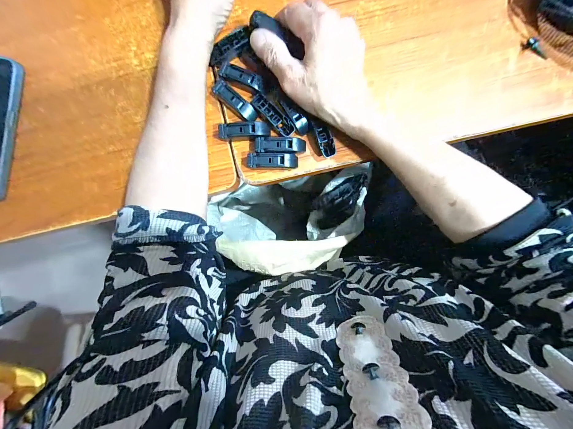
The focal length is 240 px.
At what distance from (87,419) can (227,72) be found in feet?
0.98

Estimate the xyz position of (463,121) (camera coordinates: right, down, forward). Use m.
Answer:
(0.203, -0.107, 0.282)

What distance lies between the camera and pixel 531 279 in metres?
0.20

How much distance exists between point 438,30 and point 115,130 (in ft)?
1.30

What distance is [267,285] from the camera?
31.6 centimetres

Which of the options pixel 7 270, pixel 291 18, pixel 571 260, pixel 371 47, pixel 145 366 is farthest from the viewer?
pixel 7 270

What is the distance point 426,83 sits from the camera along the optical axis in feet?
0.92

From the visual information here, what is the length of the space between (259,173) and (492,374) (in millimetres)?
248

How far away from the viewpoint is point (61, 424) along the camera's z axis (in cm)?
12.8

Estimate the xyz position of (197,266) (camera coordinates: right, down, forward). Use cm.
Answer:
(-8.2, 4.8, 22.4)

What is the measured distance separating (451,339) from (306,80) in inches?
9.27

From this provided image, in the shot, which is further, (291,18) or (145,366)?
(291,18)

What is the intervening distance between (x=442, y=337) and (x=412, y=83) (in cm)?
26.2

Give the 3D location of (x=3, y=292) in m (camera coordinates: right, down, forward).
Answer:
(-1.067, 0.294, 0.922)

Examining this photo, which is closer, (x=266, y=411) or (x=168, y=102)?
(x=266, y=411)

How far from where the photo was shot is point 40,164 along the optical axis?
0.30 m

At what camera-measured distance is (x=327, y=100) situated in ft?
0.73

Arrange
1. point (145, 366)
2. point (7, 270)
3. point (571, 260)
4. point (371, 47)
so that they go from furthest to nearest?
point (7, 270) > point (371, 47) > point (571, 260) > point (145, 366)

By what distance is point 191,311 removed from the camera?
0.19 meters

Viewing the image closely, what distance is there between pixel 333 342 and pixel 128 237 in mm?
191

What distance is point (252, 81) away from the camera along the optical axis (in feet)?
0.88

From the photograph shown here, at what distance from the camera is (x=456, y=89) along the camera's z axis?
0.28 m

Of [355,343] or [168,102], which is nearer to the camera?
[355,343]
